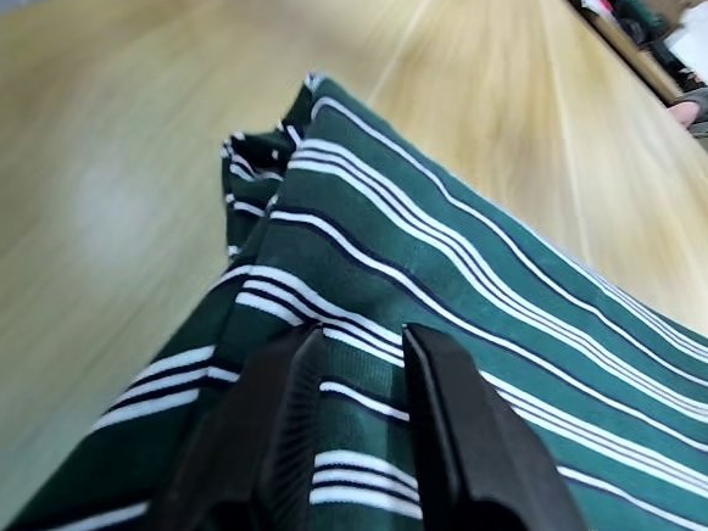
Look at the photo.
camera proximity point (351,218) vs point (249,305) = point (249,305)
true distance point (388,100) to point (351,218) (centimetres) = 13.4
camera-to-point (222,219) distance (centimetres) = 12.7
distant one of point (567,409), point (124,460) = point (567,409)
